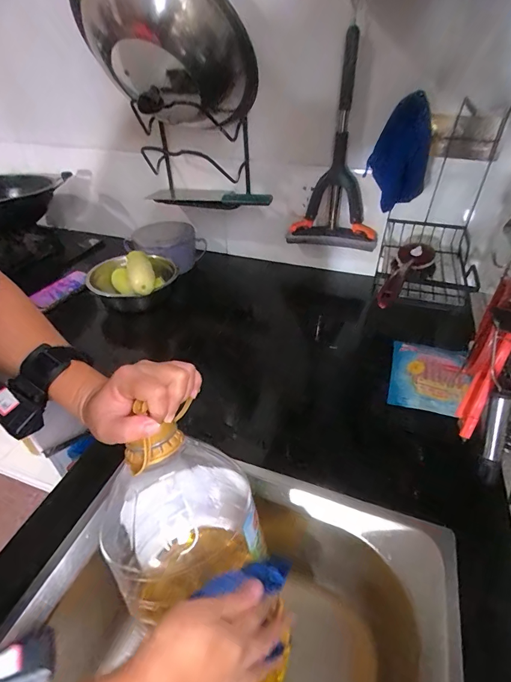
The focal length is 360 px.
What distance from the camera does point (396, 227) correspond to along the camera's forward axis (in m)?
0.78

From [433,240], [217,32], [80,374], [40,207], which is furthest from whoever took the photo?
[40,207]

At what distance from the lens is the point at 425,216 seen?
852 millimetres

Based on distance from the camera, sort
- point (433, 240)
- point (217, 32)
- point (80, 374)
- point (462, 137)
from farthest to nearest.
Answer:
1. point (433, 240)
2. point (462, 137)
3. point (217, 32)
4. point (80, 374)

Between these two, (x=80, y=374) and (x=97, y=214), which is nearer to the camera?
(x=80, y=374)

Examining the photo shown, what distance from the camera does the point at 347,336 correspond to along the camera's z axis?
798 mm

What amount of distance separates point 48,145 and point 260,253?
0.64m

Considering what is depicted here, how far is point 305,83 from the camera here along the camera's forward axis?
679 mm

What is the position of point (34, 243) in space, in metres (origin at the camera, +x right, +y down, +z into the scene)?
(-0.551, -0.242, 0.903)

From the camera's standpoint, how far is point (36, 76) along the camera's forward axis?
2.907 feet

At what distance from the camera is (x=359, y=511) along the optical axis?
0.42m

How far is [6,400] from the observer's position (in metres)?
0.35

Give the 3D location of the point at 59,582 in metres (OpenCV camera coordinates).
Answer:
(-0.205, 0.253, 0.380)

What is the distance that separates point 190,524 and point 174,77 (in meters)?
0.79

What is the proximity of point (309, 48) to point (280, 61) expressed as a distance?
0.07m

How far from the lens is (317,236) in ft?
2.69

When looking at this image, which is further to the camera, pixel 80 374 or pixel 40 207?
pixel 40 207

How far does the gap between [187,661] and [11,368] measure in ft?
1.02

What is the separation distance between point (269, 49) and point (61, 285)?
0.64m

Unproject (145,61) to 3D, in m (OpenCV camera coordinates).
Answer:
(-0.189, -0.481, 0.623)

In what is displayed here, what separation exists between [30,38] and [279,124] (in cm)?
63.3

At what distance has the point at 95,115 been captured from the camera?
875 mm
